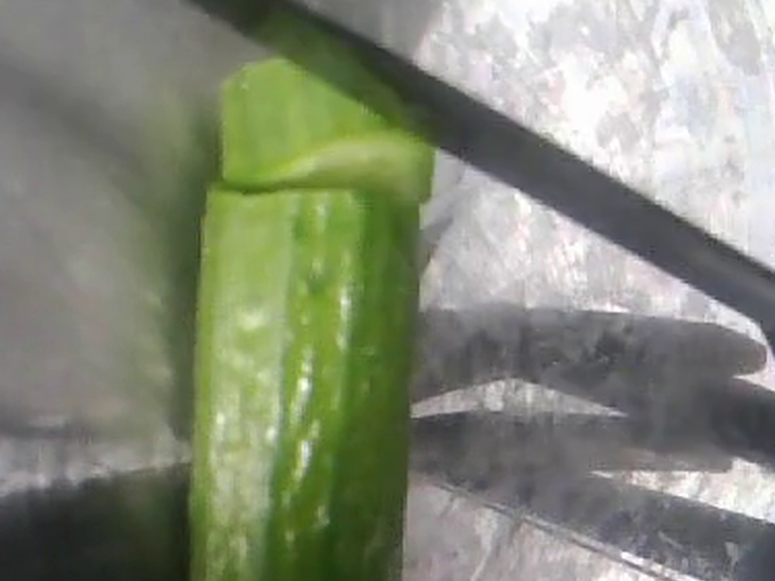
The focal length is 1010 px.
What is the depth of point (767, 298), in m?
0.165
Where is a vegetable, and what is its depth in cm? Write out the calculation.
Position in the image: (311, 228)
Opposite edges: (190, 514), (401, 525)
Span in the image = sqrt((401 - 190)^2 + (525 - 514)^2) = 211 px
Physical span: about 2.2 cm
Depth = focal length * physical span / span in the image = 1010 * 2.2 / 211 = 10.5 cm
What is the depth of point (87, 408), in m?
0.106
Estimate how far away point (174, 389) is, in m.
0.111
